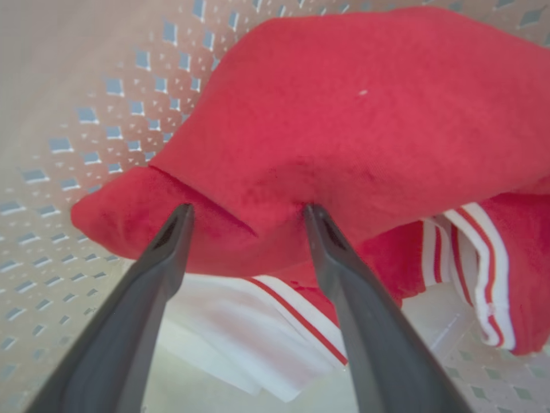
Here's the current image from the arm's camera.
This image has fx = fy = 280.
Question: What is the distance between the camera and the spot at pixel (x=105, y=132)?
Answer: 8.8 centimetres.

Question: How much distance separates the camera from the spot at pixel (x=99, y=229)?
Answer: 9.9 centimetres.

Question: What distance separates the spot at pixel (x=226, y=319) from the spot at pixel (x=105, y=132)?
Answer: 12.1 centimetres.

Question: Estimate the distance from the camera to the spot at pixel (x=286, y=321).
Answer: 16.8 centimetres.

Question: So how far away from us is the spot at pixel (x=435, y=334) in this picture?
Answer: 17.9 centimetres.

